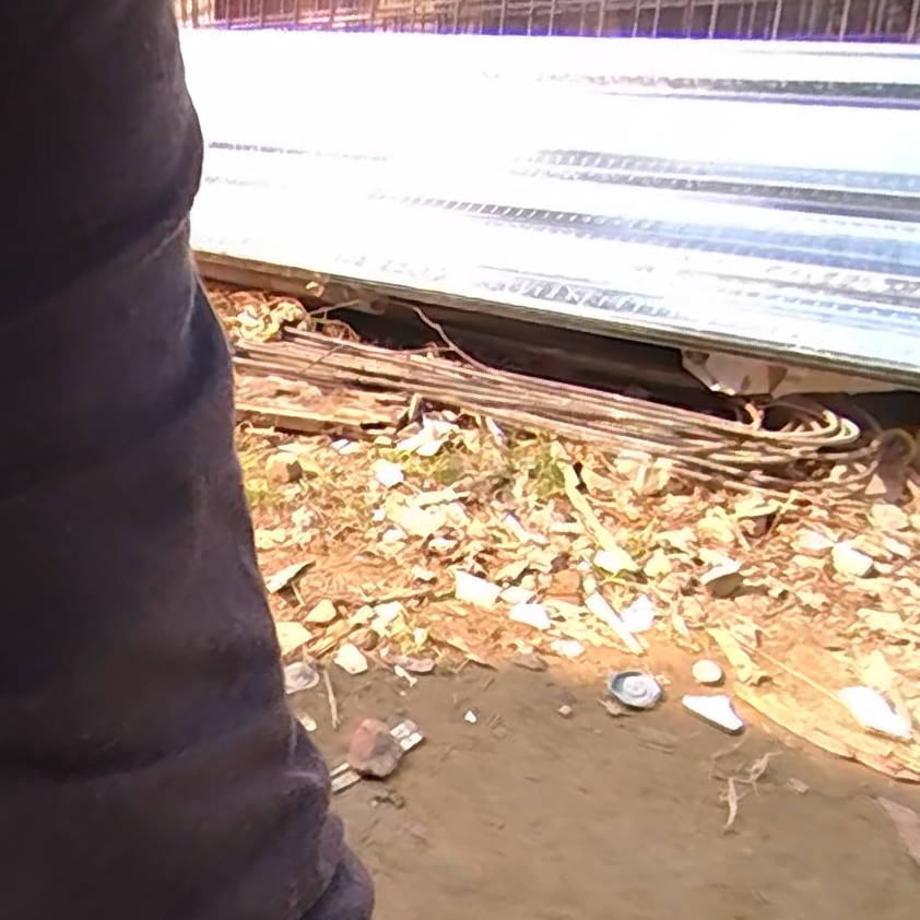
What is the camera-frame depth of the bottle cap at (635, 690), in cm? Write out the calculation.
Edges: (609, 690), (662, 690)
True span across the line of sight ≈ 6.1 cm
Span in pixels = 662 - 609 = 53 px
Focal length ≈ 780 px
Distance from the camera = focal length × true span / span in pixels = 780 × 6.1 / 53 = 89.8 cm
